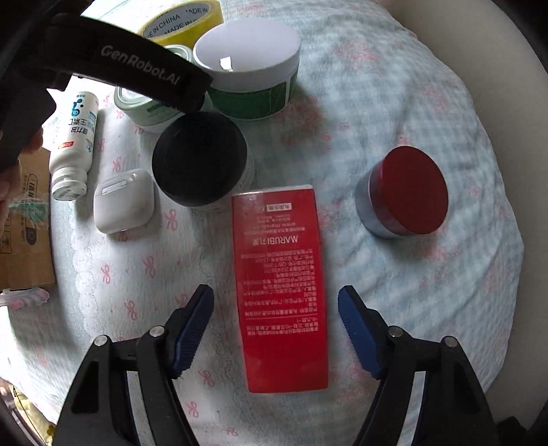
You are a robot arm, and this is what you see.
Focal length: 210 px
the red carton est. width - 4.0 cm.
deeper object, the white earbud case vs the red carton - The white earbud case.
the small red-lidded jar at [407, 192] observed depth - 9.7 cm.
lens-to-black-lidded jar at [199, 157] distance - 9.4 cm.
measured distance the black-lidded jar at [199, 157] to the red carton at [279, 274] - 6.8 cm.
